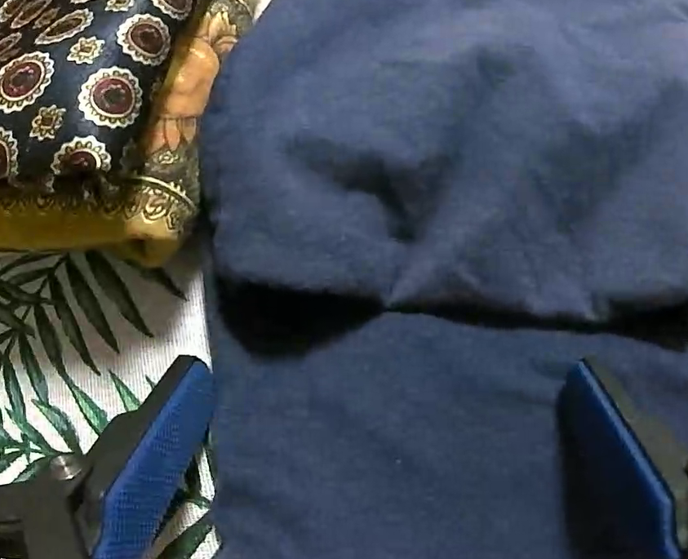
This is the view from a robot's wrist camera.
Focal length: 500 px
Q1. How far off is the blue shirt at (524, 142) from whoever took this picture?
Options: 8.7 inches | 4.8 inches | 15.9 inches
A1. 4.8 inches

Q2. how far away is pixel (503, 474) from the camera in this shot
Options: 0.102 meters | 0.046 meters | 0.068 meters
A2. 0.102 meters

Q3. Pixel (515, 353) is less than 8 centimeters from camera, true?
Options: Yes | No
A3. No

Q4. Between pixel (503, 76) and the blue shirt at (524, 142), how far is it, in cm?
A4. 2.2 centimeters

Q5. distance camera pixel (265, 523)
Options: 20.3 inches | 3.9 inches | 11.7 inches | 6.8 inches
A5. 3.9 inches

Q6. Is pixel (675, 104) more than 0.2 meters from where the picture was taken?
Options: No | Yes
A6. No

